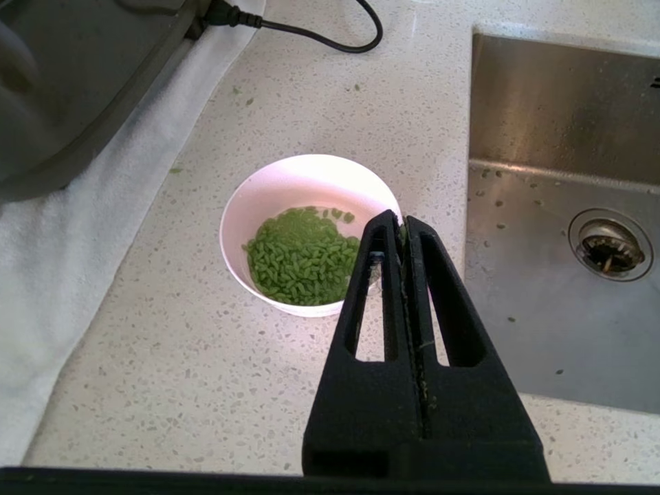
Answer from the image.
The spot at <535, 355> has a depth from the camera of 47 cm.
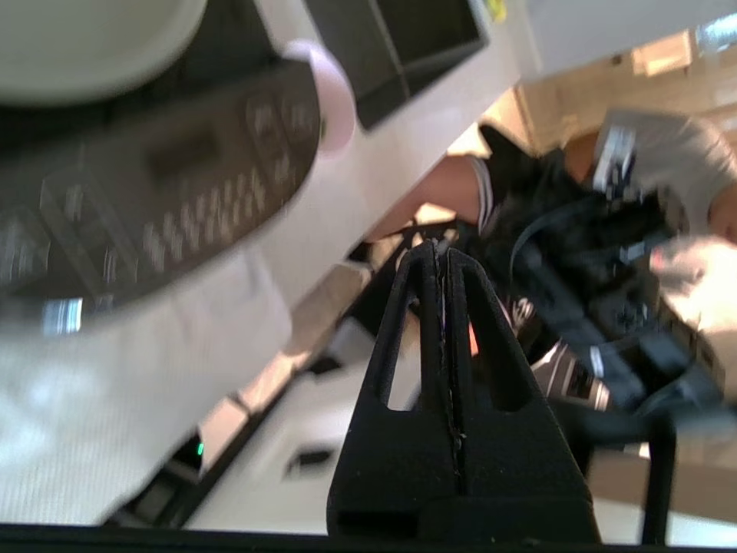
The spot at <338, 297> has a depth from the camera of 61 cm.
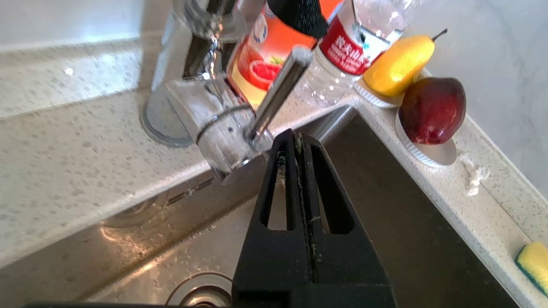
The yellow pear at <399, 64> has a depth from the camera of 38 cm.
